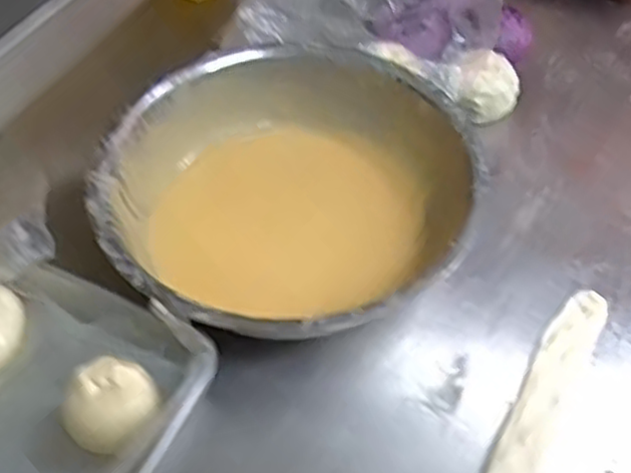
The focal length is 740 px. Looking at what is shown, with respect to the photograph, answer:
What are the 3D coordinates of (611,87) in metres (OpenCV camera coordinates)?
(0.352, -0.177, 0.860)

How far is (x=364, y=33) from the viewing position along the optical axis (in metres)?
0.817

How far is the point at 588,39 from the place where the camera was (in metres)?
0.921

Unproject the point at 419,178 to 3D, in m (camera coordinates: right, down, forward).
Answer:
(0.101, -0.056, 0.708)

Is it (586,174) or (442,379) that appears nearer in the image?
(442,379)

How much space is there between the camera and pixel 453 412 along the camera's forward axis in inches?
22.84

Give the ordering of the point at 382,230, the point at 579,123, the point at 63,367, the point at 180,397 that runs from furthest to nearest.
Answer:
the point at 579,123 > the point at 382,230 > the point at 63,367 > the point at 180,397

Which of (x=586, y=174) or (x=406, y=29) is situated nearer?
(x=586, y=174)

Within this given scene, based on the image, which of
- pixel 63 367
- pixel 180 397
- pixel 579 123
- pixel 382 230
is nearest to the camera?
pixel 180 397

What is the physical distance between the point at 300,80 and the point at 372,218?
0.522ft

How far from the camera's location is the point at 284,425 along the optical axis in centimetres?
58.3

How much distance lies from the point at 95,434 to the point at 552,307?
395mm

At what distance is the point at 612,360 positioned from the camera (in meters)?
0.607

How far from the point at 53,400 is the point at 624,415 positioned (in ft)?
1.466

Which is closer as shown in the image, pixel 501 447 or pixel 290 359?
pixel 501 447

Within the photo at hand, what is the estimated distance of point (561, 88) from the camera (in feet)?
2.804

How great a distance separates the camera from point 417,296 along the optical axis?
656 mm

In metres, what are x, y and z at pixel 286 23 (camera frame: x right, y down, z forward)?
(-0.031, -0.229, 0.793)

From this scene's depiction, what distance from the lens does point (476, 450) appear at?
565mm

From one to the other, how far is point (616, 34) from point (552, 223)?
13.22 inches

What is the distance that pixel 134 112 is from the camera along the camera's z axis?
2.195ft

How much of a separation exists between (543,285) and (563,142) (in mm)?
205

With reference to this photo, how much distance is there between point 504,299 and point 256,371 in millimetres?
229
